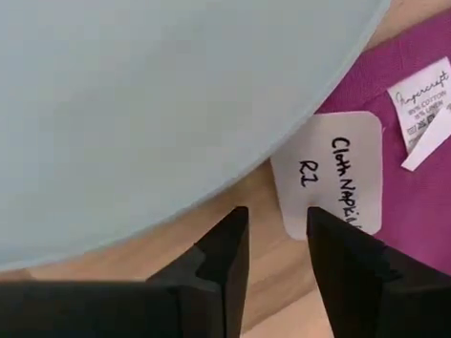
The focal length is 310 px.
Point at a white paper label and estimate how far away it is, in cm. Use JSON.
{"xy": [326, 173], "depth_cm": 11.0}
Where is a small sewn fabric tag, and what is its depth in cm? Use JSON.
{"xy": [426, 108], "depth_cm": 10.9}
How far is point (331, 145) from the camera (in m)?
0.11
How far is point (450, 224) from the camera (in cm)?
12.7
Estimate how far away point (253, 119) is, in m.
0.09
